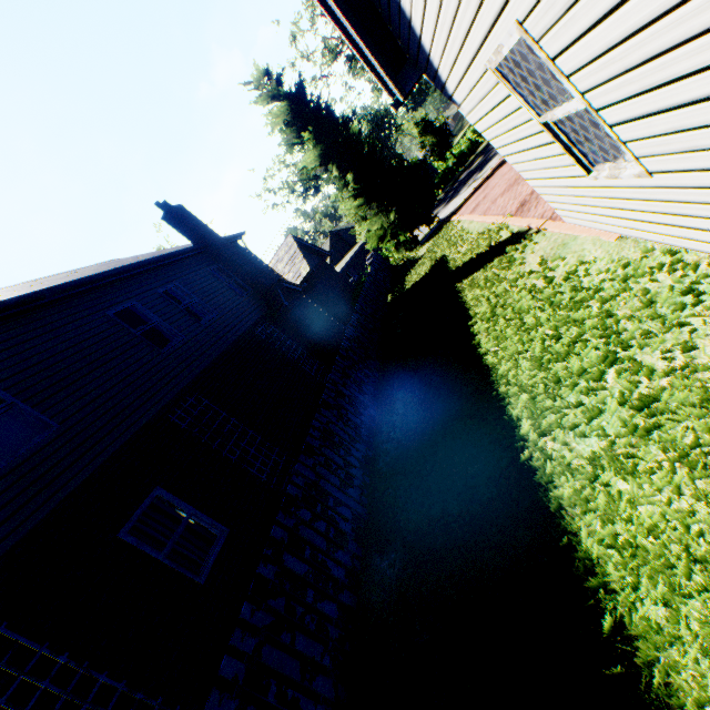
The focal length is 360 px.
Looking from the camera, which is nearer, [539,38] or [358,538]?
[539,38]

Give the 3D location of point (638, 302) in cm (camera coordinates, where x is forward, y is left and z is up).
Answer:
(344, -275, 51)

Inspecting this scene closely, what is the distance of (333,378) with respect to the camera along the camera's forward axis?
721cm

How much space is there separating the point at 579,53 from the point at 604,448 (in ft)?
8.80

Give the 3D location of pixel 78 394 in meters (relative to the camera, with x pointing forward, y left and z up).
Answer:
(6.76, 5.27, -0.75)

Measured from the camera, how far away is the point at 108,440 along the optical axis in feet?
21.4

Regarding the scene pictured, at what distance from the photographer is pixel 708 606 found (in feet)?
5.65

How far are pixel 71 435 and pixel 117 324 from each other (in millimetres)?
3282

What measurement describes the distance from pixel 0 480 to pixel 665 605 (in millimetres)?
7522

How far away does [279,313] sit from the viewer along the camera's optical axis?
13375 mm

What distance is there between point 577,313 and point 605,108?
2.03m

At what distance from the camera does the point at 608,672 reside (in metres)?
1.70

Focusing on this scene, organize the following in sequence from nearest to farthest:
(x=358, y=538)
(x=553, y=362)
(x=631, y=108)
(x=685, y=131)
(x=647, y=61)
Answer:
(x=647, y=61)
(x=685, y=131)
(x=631, y=108)
(x=553, y=362)
(x=358, y=538)

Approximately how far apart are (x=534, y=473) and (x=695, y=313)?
6.03 ft

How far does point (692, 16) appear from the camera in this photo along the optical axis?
157cm

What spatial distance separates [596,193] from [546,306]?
1.31 meters

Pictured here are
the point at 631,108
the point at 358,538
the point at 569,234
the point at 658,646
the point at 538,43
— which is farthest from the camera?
the point at 569,234

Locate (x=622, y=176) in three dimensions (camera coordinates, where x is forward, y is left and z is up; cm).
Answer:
(316, -238, 158)

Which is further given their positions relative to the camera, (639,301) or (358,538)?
(358,538)

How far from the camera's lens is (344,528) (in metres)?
4.61

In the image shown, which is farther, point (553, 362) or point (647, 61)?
point (553, 362)

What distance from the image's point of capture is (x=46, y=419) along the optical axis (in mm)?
6078

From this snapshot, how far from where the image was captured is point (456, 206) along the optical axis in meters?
25.0
